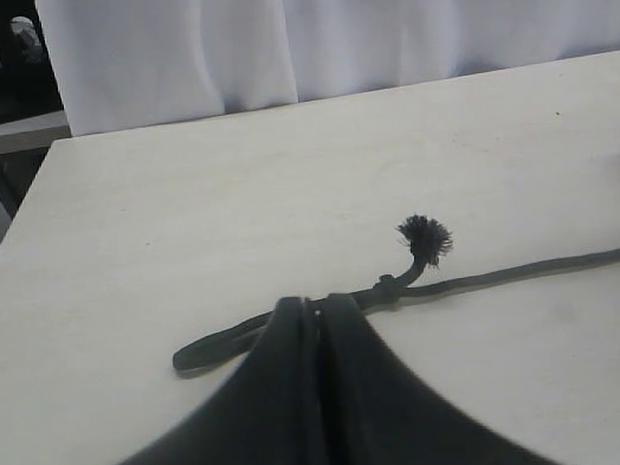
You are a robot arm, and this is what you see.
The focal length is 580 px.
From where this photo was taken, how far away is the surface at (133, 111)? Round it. 66 cm
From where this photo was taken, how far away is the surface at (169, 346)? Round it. 38 cm
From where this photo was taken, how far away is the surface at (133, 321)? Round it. 41 cm
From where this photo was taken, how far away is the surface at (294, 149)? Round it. 59 cm
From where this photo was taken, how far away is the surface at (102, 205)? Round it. 54 cm
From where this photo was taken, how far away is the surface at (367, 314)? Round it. 38 cm
